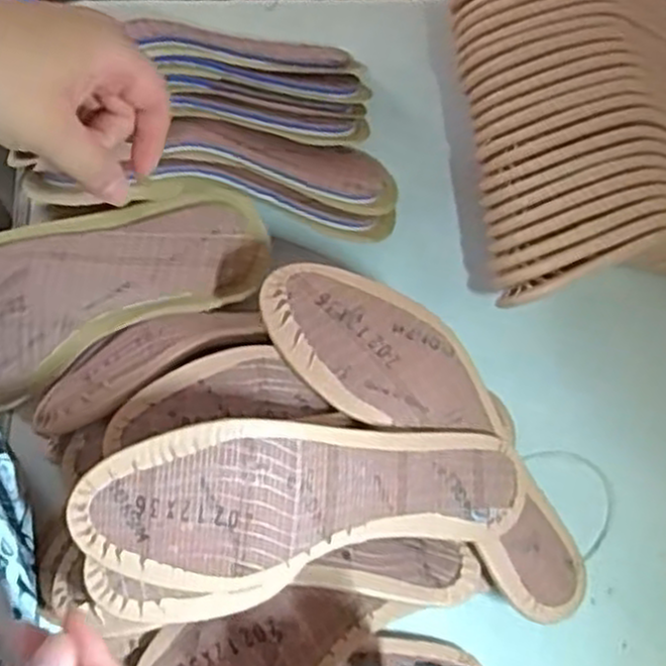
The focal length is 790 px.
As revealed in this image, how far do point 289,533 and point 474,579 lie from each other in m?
0.120

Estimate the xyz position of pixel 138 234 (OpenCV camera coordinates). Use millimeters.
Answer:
(-125, -61, 483)

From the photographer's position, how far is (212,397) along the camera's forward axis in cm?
40.4

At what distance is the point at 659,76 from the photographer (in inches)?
21.43

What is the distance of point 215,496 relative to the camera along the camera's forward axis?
0.353 m

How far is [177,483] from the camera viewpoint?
35.1cm

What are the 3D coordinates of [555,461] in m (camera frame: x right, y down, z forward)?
(0.123, 0.078, 0.514)

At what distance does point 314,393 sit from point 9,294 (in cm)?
19.8

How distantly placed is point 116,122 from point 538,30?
0.287 meters

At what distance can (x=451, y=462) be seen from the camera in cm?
41.5

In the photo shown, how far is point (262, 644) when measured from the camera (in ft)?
1.272

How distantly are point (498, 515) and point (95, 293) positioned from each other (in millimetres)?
256

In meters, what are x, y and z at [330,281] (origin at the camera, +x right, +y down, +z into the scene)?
(-0.007, -0.028, 0.444)

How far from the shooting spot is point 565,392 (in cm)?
53.0

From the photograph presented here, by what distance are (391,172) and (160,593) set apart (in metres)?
0.335

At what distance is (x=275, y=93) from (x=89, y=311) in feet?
0.637

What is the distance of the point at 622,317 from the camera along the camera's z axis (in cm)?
55.3

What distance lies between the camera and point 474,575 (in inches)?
17.05
